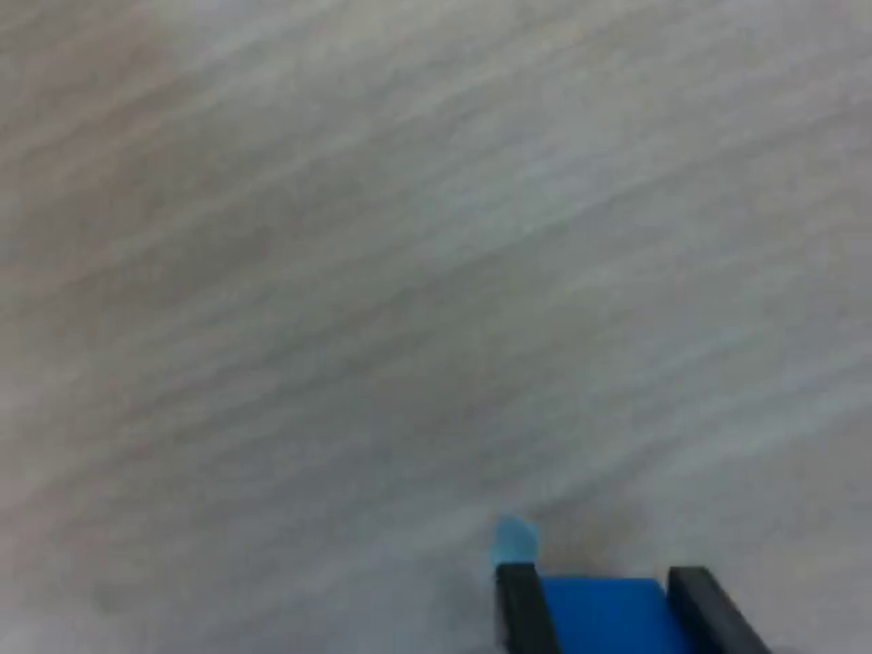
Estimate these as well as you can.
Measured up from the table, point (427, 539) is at 0.0 centimeters.
